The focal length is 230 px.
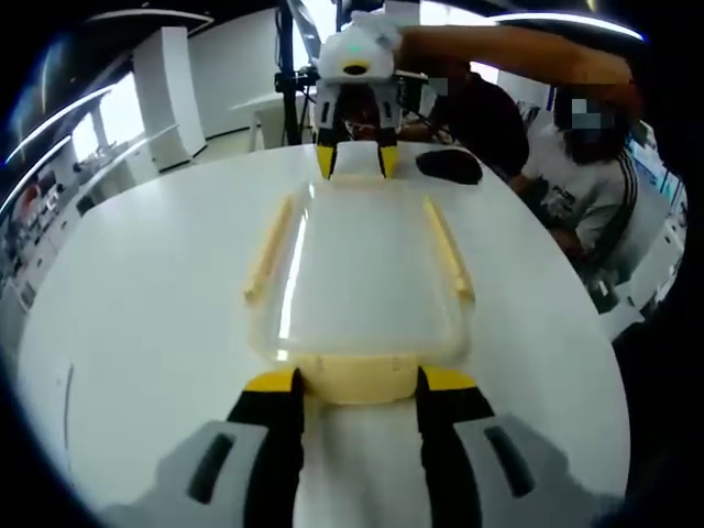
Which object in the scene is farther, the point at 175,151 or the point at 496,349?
the point at 175,151

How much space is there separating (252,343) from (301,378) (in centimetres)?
4.6

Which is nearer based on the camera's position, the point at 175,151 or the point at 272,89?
the point at 175,151

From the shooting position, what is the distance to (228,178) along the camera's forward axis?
298 mm

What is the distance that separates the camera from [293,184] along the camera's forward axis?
26.7cm

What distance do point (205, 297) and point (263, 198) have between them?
5.49 inches

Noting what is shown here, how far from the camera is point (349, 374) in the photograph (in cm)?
10.8

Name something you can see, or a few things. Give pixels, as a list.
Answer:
- round white table (143, 330)

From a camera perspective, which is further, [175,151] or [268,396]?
[175,151]

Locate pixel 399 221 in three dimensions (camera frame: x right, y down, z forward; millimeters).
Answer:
(41, -38, 209)

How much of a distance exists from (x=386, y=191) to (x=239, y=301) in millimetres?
186

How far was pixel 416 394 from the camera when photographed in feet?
0.329

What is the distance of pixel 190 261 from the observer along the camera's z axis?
7.12 inches

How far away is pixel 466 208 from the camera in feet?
0.757

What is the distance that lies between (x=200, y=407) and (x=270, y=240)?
136mm

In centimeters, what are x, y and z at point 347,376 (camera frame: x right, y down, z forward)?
(-0.4, 5.8, 10.8)

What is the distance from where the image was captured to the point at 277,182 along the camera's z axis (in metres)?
0.274

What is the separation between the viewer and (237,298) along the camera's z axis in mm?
153
